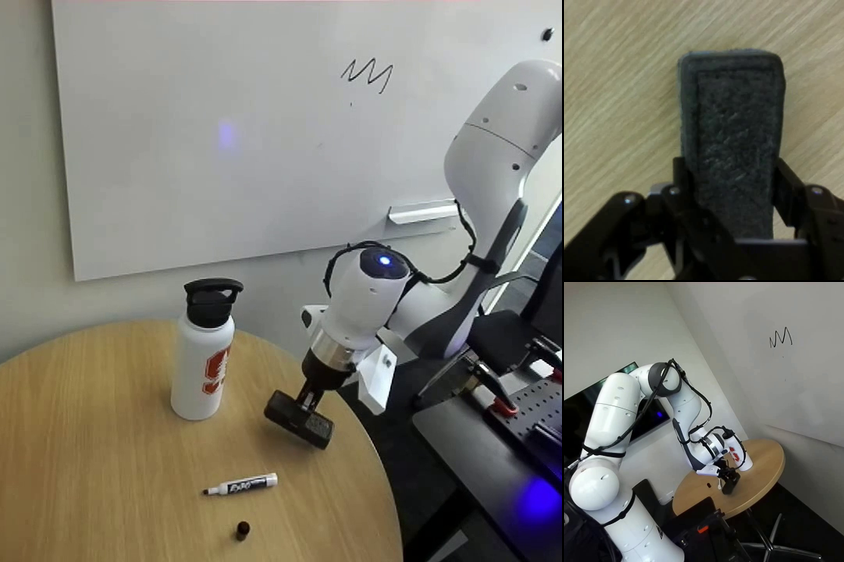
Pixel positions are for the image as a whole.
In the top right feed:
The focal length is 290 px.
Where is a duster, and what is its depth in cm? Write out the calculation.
Position in the image: (735, 115)
Endpoints: (681, 144), (780, 144)
Size in the image = 780 − 681 = 99 px
Actual size ≈ 5.0 cm
Depth = focal length × actual size ÷ size in the image = 290 × 5.0 ÷ 99 = 14.6 cm
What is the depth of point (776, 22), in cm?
16.7
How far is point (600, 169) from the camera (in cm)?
19.8
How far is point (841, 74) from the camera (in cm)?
18.4
